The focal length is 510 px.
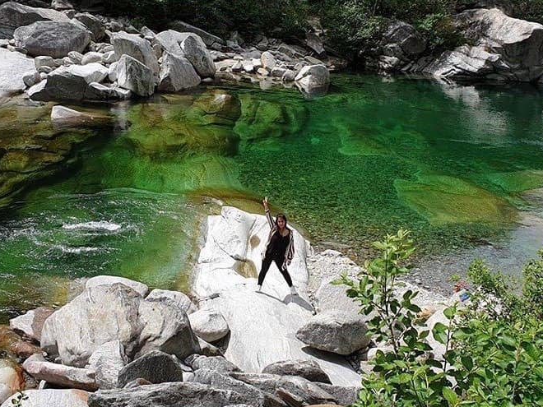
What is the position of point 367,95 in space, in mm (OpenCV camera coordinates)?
(5527, -6214, 29105)

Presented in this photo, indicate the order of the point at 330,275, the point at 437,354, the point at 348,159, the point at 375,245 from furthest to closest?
the point at 348,159, the point at 330,275, the point at 437,354, the point at 375,245

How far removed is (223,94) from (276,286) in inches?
672

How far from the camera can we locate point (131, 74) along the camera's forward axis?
2317cm

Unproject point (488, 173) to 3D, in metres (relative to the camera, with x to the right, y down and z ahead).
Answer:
(7.76, -1.06, 18.03)

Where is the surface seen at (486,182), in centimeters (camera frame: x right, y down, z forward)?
(731, -70, 1712)

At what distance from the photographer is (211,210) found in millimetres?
13571

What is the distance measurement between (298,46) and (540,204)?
82.2 feet

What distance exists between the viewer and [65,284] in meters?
9.98

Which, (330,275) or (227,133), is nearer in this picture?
(330,275)

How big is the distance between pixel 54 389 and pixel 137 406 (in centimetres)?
200

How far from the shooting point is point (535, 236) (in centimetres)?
1318

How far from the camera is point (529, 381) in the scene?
9.23 ft

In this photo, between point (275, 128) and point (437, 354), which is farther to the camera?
point (275, 128)

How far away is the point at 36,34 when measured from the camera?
79.8 feet

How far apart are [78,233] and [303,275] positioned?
17.4ft

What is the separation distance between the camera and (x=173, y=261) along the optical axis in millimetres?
11214

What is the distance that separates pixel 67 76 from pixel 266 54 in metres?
14.4

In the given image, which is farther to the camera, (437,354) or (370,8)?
(370,8)

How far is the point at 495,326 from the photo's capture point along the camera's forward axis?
3306 mm

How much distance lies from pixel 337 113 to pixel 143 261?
16.3m

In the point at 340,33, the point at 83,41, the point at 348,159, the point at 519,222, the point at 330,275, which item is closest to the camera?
the point at 330,275

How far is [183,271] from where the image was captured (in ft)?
35.9
